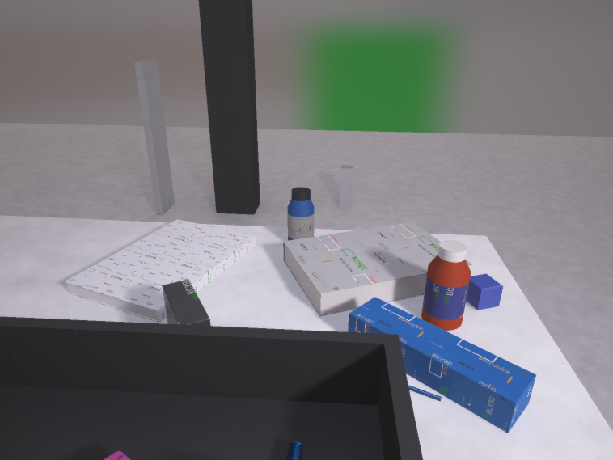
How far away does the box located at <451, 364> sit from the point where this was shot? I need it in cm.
42.3cm.
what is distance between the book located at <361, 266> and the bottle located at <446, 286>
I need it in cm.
12.7cm.
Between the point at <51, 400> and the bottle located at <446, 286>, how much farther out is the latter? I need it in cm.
8.3cm.
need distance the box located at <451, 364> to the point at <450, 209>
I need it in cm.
246.2cm.
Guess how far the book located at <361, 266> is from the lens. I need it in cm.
59.8cm.
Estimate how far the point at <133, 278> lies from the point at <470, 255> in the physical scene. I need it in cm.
49.8cm.
